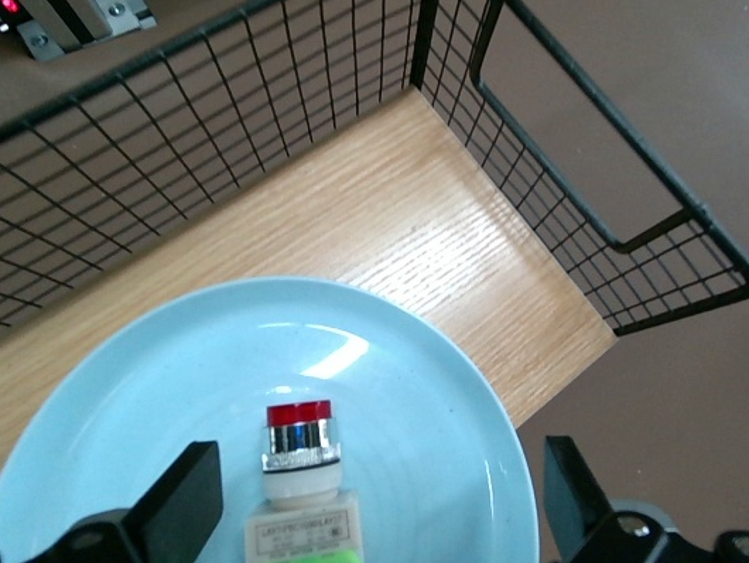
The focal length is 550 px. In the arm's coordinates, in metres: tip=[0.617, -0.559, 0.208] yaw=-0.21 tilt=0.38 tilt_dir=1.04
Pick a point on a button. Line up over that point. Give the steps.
Button: at (298, 444)
Spot straight below the gripper: (378, 439)
Error right in the picture ≈ -0.029 m
Error up in the picture ≈ 0.000 m
Picture right, in the arm's axes = (cos(yaw), sin(yaw)) = (cos(-0.21), sin(-0.21)) = (0.978, -0.208)
Picture up, in the arm's axes = (-sin(yaw), cos(yaw)) = (0.208, 0.978)
Move = error right × picture right + error up × picture up = -0.029 × (0.978, -0.208) + 0.000 × (0.208, 0.978) = (-0.028, 0.006) m
Target = tip + move = (0.617, -0.559) + (-0.028, 0.006) = (0.589, -0.553) m
Length of the move = √((-0.028)² + 0.006²) = 0.029 m
Lined up before the move (within 0.02 m)? 0.029 ≥ 0.02, so no
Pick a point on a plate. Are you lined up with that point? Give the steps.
Plate: at (445, 466)
Spot straight below the gripper: (378, 439)
Error right in the picture ≈ 0.027 m
Error up in the picture ≈ -0.011 m
Picture right, in the arm's axes = (cos(yaw), sin(yaw)) = (cos(-0.21), sin(-0.21)) = (0.978, -0.208)
Picture up, in the arm's axes = (-sin(yaw), cos(yaw)) = (0.208, 0.978)
Move = error right × picture right + error up × picture up = 0.027 × (0.978, -0.208) + (-0.011) × (0.208, 0.978) = (0.024, -0.016) m
Target = tip + move = (0.617, -0.559) + (0.024, -0.016) = (0.641, -0.575) m
Length of the move = √(0.024² + (-0.016)²) = 0.029 m
Lined up (within 0.02 m)? 0.029 ≥ 0.02, so no
